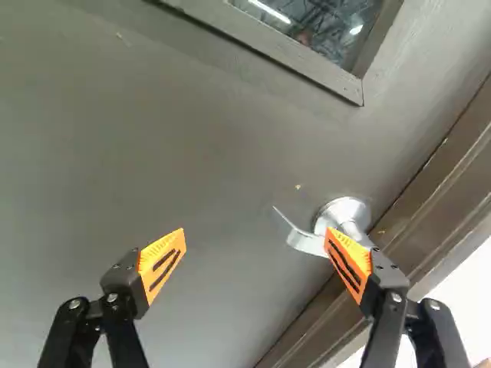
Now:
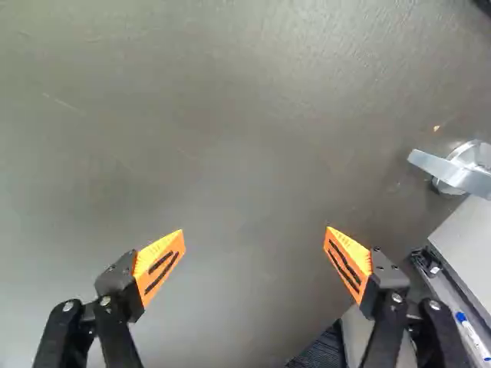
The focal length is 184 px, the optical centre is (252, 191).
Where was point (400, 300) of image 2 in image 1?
on the gripper
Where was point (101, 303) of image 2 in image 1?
on the gripper
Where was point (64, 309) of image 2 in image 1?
on the gripper
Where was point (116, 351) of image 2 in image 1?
on the gripper
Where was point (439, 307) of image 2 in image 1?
on the gripper
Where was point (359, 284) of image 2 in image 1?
on the gripper
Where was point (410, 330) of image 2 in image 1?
on the gripper
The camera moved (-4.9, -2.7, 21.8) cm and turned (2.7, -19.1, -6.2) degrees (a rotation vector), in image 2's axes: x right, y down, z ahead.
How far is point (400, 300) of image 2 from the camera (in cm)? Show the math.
Same point in image 1: it moves with the camera, so can't triangulate
Depth ≈ 10.4 cm
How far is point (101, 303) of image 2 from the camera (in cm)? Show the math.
Same point in image 1: it moves with the camera, so can't triangulate
Depth ≈ 9.8 cm
